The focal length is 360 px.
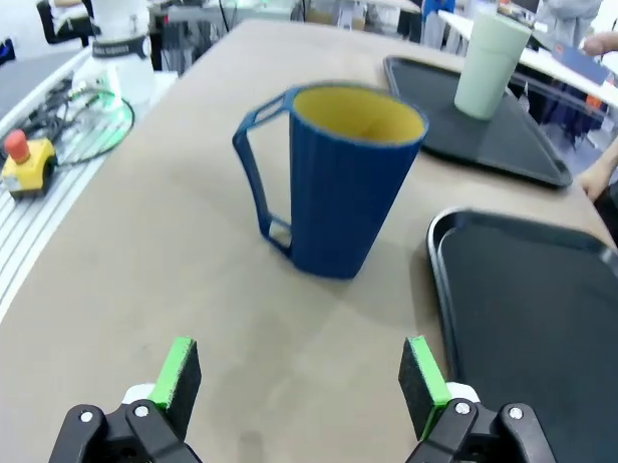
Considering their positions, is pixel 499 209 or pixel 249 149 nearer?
pixel 249 149

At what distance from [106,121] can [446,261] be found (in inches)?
26.51

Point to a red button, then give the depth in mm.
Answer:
[21, 157], 422 mm

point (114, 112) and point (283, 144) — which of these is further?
point (114, 112)

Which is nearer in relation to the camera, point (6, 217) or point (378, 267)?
point (378, 267)

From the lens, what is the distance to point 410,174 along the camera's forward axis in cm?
36.4

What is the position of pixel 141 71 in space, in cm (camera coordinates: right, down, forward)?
(-33.9, -32.7, 63.5)

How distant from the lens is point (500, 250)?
0.974 ft

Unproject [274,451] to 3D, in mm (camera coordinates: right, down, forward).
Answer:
(-19, 118, 169)

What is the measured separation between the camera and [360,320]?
0.776 ft

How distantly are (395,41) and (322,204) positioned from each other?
72.1cm

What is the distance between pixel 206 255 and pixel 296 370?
0.109 meters

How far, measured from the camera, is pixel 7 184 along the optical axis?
1.421 ft

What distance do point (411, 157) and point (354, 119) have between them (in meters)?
0.065

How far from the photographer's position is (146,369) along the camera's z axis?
7.58 inches

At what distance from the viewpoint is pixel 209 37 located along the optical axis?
77.52 inches

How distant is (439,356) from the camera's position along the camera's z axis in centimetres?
21.9

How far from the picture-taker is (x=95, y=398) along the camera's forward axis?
0.173 meters
